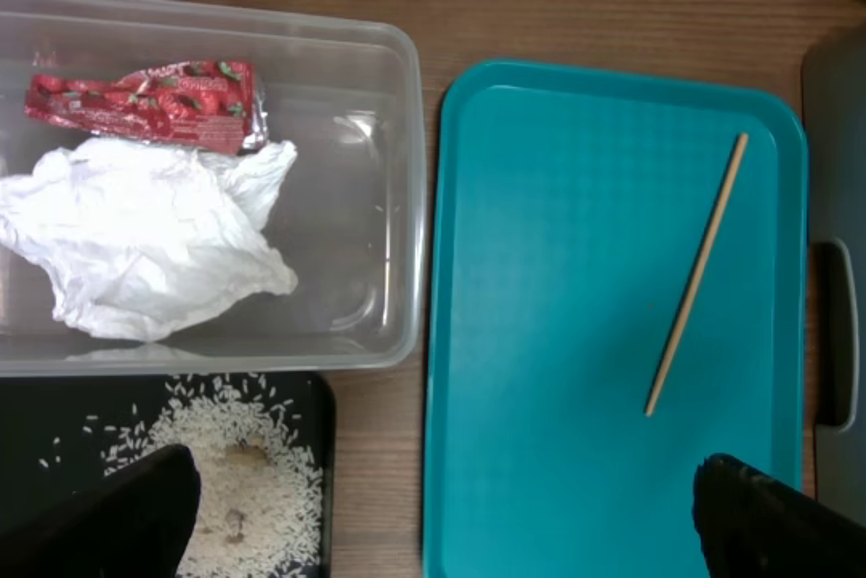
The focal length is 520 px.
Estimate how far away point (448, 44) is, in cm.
39.4
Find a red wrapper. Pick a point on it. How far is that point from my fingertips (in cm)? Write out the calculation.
Where the fingertips would meet: at (443, 475), depth ≈ 9.5 cm
Red wrapper: at (185, 103), depth ≈ 32.0 cm
Ahead = object depth − fingertip depth = 32.0 − 9.5 = 22.5 cm
Right of the fingertips ≈ -16.2 cm
Down from the fingertips ≈ -14.9 cm
Distance = √(ahead² + right² + down²) = √(22.5² + (-16.2)² + (-14.9)²) = 31.5 cm
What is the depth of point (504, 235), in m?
0.395
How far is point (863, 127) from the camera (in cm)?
39.4
